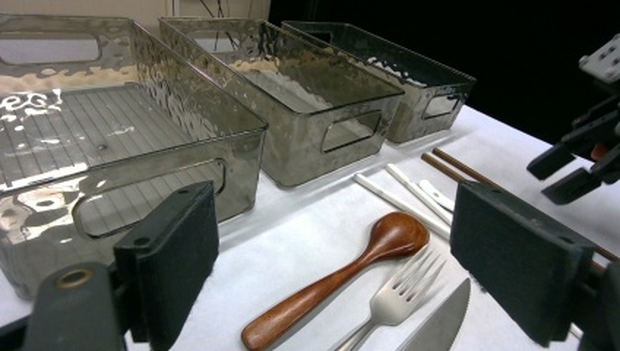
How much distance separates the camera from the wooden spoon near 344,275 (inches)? Close to 8.5 in.
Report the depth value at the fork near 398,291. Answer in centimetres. 21.8 cm.
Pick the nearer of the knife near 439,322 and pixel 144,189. Should be the knife near 439,322.
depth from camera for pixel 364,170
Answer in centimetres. Around 33.7 cm.
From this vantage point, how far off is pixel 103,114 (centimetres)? Close to 31.8 cm.
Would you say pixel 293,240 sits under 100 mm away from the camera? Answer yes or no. no
